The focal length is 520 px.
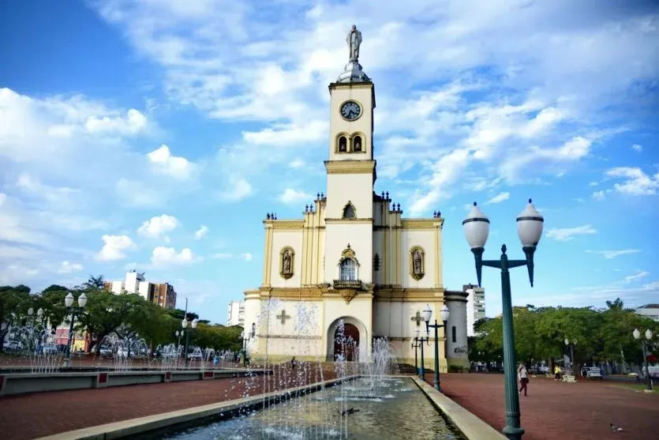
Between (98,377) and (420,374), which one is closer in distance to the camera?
(98,377)

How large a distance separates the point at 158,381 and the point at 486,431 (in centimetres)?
1564

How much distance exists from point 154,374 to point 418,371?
19974 mm

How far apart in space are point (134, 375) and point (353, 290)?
2394cm

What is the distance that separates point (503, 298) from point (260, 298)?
39.2 meters

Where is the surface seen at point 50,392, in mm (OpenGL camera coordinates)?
(-7816, -4827, -14609)

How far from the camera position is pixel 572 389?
25.4 metres

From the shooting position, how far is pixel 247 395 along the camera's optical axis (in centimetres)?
1517

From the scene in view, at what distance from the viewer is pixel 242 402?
11.1m

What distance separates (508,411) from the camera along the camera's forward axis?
6773 millimetres

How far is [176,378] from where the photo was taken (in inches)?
848

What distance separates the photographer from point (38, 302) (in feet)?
149

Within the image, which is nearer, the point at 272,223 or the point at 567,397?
the point at 567,397

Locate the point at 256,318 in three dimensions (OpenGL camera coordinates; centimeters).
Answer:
(-634, -852, -4497)

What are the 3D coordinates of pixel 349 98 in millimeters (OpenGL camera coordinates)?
(1738, 10707, -45875)

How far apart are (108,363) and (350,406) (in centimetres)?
2736

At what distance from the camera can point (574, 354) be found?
4575 centimetres

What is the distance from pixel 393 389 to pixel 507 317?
1446cm

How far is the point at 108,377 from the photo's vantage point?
17.2m

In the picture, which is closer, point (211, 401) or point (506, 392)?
point (506, 392)

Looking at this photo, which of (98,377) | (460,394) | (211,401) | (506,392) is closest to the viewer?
(506,392)

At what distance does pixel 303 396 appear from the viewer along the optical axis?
590 inches

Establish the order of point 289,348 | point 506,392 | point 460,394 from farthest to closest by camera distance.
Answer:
point 289,348
point 460,394
point 506,392
